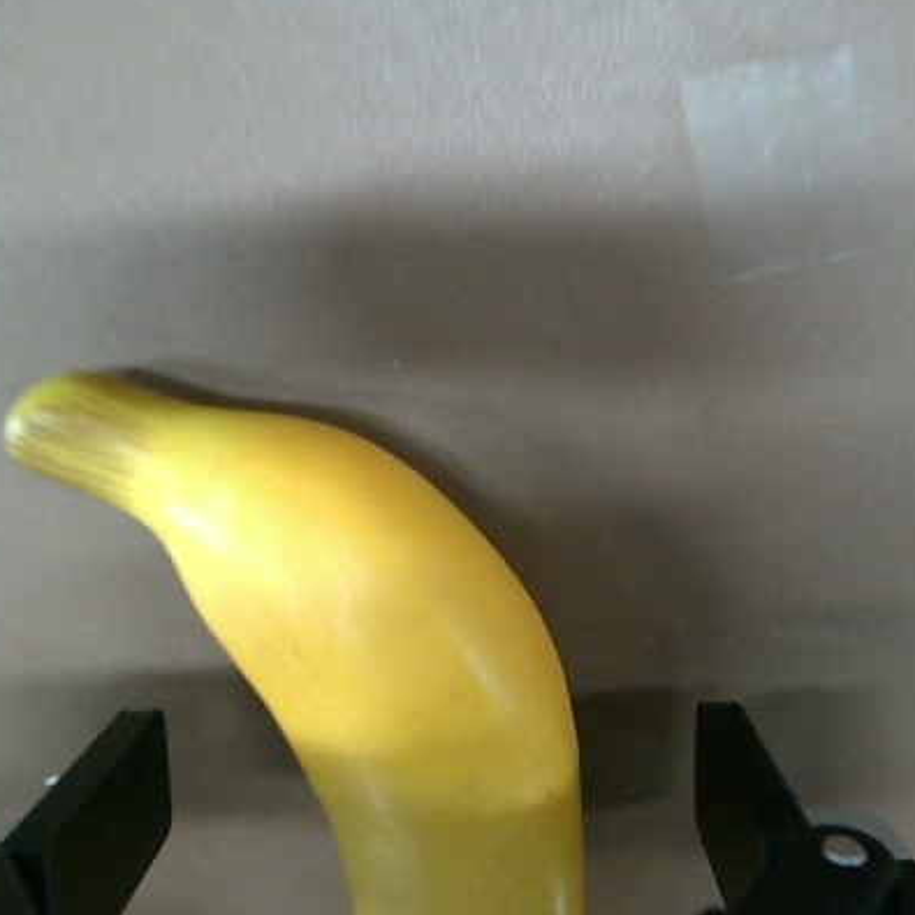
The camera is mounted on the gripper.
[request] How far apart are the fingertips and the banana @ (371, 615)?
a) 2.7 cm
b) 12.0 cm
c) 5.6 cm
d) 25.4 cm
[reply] c
